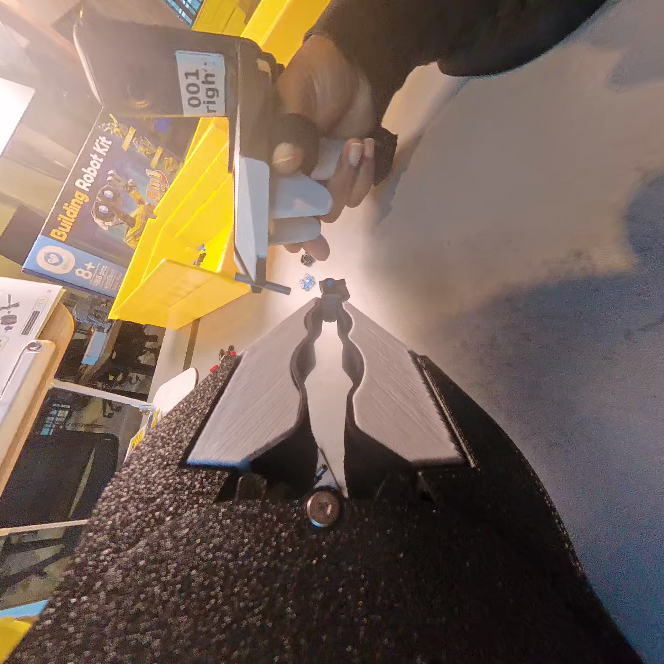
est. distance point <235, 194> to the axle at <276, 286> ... 6.7 cm
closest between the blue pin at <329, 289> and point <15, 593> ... the blue pin at <329, 289>
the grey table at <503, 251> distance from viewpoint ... 15.4 cm
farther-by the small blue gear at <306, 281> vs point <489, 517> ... 22.0 cm
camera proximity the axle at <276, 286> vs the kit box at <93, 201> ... the axle
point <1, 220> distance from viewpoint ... 116.5 cm
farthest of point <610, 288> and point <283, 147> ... point <283, 147>
